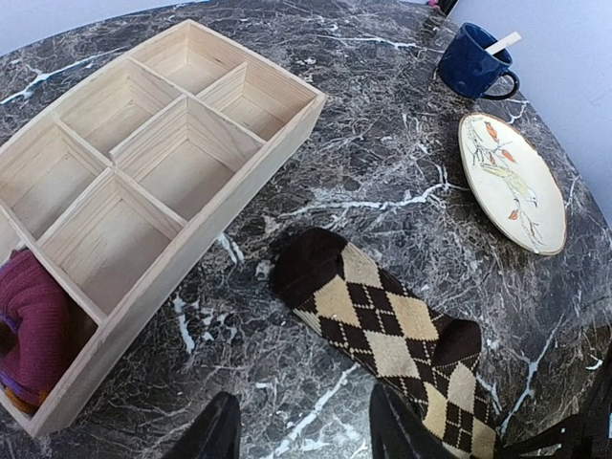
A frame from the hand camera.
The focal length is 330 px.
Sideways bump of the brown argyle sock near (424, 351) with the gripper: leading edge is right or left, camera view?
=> right
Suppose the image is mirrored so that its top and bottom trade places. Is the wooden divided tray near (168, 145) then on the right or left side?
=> left
